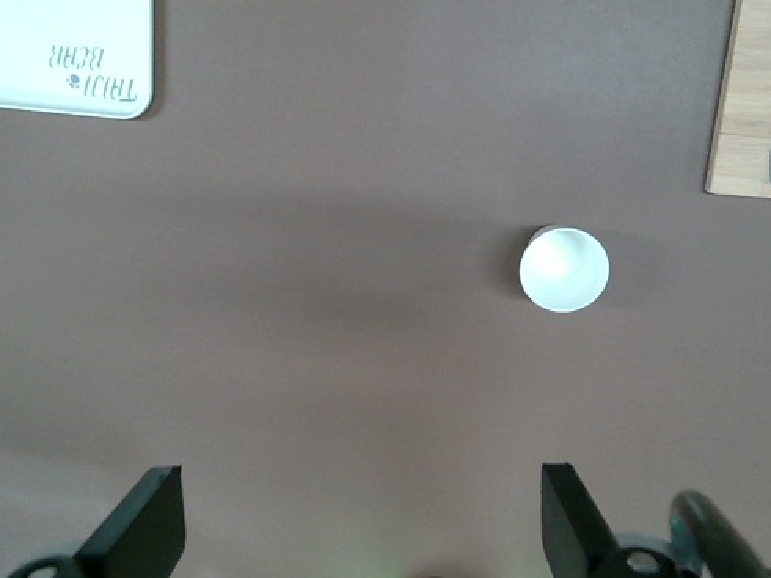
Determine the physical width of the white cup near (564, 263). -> 7.8 centimetres
